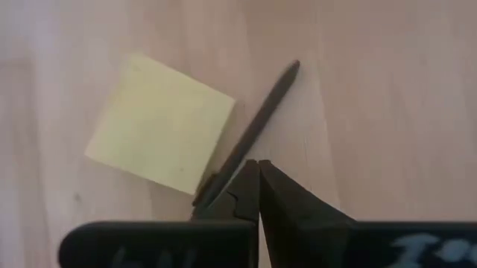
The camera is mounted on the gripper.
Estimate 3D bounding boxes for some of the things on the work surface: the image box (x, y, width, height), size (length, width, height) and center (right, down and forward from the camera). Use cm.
1. yellow sticky note pad: [86, 54, 148, 140]; [7.5, 6.9, 3.9]; [-4.9, -0.5, 17.1] cm

